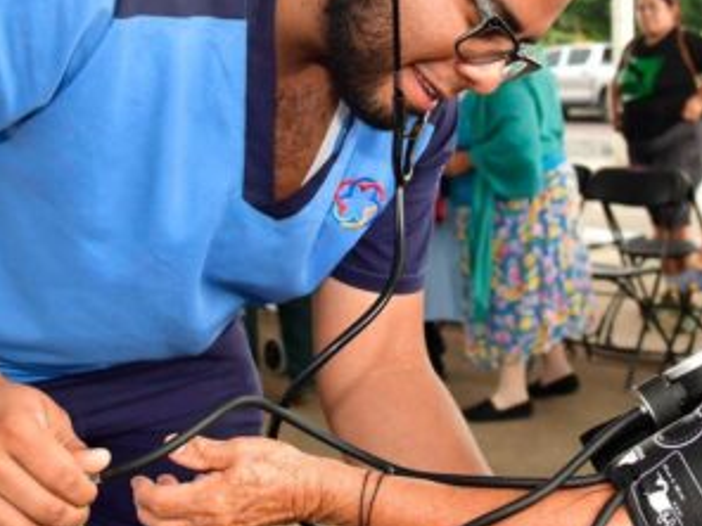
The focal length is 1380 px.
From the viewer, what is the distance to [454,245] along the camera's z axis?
15.6ft

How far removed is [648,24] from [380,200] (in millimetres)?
4580

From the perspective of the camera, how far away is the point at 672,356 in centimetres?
510

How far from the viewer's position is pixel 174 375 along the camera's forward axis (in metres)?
1.52

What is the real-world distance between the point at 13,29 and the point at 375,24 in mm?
319

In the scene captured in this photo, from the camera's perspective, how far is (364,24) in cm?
125

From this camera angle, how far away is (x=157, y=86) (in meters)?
1.22

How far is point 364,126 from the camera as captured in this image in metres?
1.40

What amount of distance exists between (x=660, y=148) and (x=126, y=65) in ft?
16.0

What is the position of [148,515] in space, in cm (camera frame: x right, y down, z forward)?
(-15, 18, 104)

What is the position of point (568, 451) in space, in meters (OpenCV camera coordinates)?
(0.66, 0.57, 4.16)

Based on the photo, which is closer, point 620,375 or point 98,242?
point 98,242

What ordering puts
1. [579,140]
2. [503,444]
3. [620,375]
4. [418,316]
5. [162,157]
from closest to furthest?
[162,157], [418,316], [503,444], [620,375], [579,140]

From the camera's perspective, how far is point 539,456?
414 cm

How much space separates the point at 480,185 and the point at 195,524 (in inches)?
140

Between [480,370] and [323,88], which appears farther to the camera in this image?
[480,370]

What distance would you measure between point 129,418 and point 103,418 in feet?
0.10

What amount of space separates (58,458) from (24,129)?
41 centimetres

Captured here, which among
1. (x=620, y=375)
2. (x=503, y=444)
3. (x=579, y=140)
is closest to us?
(x=503, y=444)

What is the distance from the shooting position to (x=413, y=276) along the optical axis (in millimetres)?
1572

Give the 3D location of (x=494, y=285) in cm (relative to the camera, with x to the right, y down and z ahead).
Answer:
(47, 8, 455)

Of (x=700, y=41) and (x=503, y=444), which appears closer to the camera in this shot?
(x=503, y=444)

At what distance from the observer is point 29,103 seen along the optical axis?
1.17 m
